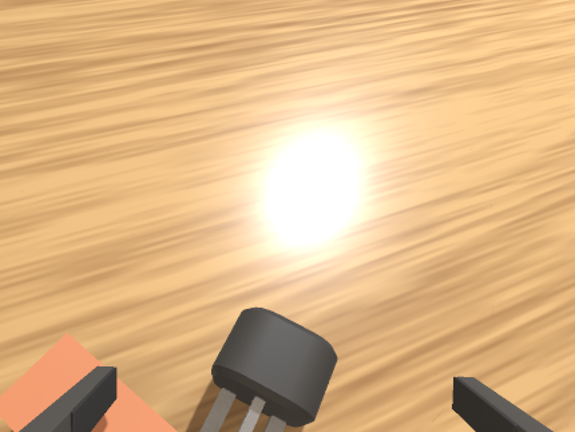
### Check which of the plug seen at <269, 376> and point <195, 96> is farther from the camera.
point <195, 96>

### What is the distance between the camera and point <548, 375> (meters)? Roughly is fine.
0.20 m

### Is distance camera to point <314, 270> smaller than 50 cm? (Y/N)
Y

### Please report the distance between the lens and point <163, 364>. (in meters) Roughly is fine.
0.17 m

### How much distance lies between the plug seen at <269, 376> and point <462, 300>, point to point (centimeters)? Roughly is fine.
12 cm

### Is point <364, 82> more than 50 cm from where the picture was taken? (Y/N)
N

